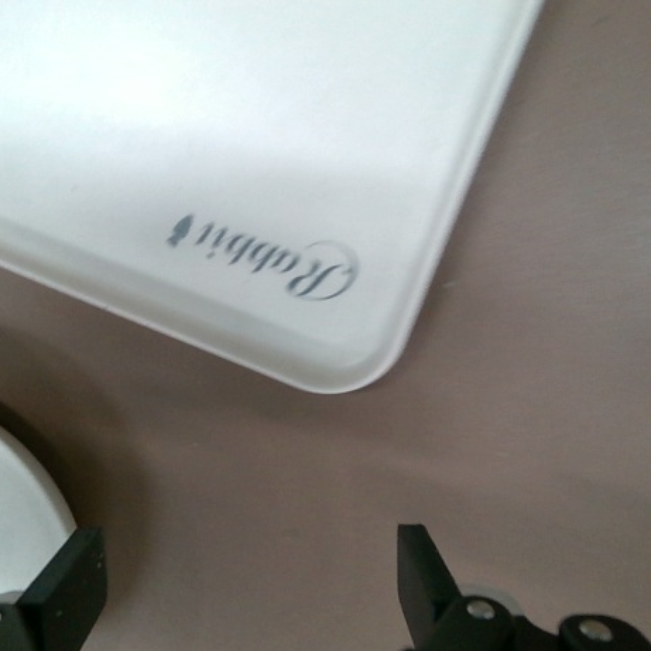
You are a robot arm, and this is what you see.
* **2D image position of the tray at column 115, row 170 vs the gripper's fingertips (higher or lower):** higher
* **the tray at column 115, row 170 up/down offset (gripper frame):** up 5.1 inches
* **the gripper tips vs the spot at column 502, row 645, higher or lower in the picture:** higher
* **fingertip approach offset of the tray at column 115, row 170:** 4.3 inches
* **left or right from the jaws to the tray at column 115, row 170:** left
